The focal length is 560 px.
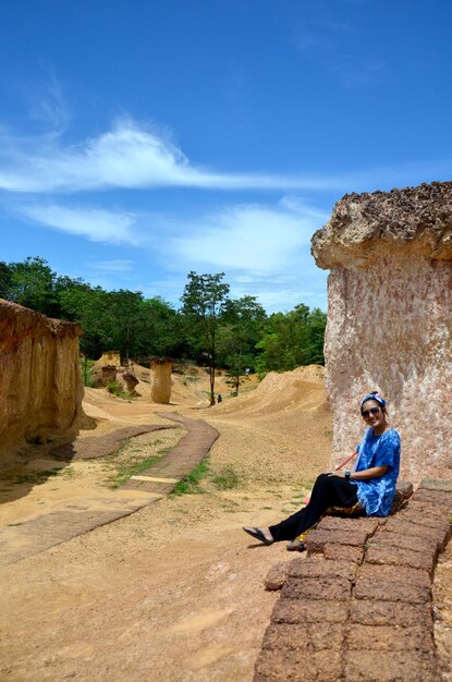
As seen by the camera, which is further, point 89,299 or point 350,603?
point 89,299

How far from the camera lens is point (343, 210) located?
668 cm

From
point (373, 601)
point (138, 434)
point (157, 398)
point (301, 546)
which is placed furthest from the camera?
point (157, 398)

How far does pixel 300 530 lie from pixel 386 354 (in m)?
2.85

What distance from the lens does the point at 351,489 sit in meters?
4.35

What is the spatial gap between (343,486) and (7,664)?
8.52 ft

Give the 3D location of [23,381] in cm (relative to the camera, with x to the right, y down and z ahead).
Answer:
(-401, 81, 1108)

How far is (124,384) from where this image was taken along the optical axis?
27172 millimetres

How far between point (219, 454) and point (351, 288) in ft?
17.9

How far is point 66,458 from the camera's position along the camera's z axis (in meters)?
10.9

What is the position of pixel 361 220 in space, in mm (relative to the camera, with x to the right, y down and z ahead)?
(1564, -1394, 6488)

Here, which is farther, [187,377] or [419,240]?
[187,377]

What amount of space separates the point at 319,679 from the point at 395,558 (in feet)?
4.07

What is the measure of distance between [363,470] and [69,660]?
100 inches

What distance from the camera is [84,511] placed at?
740 centimetres

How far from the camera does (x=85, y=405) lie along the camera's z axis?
16.5m

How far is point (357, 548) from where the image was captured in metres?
3.58

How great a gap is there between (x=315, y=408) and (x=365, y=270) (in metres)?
11.0

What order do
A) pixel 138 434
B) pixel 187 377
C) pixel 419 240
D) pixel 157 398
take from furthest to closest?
pixel 187 377 → pixel 157 398 → pixel 138 434 → pixel 419 240

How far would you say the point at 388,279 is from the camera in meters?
6.44

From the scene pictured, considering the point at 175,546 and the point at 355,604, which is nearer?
the point at 355,604

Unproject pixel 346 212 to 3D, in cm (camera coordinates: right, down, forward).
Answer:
(143, -152, 663)

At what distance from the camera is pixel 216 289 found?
27.0 metres
